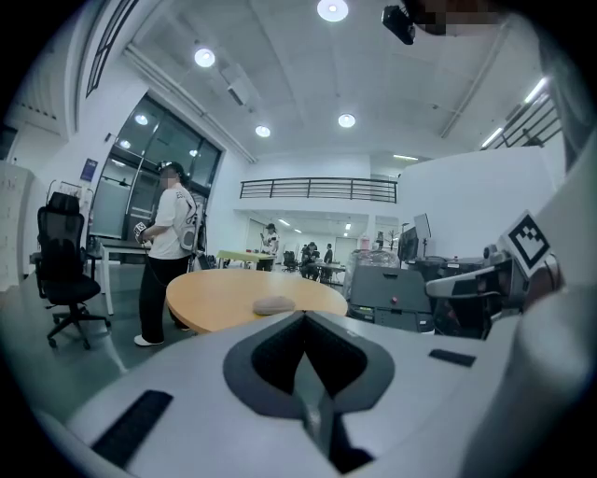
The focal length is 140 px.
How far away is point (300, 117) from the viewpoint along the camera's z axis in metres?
3.924

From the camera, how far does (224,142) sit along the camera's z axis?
4.305m

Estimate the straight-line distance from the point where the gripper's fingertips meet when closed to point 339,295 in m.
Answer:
0.831

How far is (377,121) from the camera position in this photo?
3499 millimetres

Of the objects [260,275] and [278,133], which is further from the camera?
[278,133]

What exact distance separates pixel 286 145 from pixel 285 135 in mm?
411

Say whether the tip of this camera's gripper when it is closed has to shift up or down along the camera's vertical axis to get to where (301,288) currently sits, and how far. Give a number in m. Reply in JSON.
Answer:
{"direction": "down", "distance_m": 0.274}

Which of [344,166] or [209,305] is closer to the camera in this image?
[209,305]

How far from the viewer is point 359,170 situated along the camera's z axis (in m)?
4.418

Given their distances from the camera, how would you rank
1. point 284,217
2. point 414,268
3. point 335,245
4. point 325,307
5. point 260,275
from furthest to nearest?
point 335,245, point 284,217, point 414,268, point 260,275, point 325,307

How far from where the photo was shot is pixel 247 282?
87.7 centimetres

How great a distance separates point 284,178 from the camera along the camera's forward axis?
5019 millimetres

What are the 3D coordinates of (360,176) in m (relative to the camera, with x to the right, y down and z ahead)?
(2.042, -2.165, 4.371)

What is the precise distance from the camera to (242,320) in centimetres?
41.7

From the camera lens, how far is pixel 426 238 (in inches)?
71.96

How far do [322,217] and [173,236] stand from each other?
4.503 metres

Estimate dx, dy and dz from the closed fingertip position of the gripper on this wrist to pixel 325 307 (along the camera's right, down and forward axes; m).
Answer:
(0.109, 0.270, 0.522)

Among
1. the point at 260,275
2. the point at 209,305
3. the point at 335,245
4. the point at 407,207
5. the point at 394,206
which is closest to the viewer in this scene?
the point at 209,305

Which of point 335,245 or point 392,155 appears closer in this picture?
point 392,155

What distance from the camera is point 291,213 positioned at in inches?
200.78

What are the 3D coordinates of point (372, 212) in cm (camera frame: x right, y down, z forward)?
(222.6, -86.3, 404.8)

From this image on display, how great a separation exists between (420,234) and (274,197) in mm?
4529

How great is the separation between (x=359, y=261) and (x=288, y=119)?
209.15 inches

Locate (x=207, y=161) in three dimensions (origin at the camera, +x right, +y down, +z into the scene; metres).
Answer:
(-3.414, -2.875, 4.235)

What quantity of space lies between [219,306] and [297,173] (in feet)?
17.391

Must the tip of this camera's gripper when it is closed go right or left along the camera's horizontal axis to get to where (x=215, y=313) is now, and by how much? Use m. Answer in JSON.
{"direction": "left", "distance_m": 0.306}

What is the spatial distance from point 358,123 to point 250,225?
238.17 inches
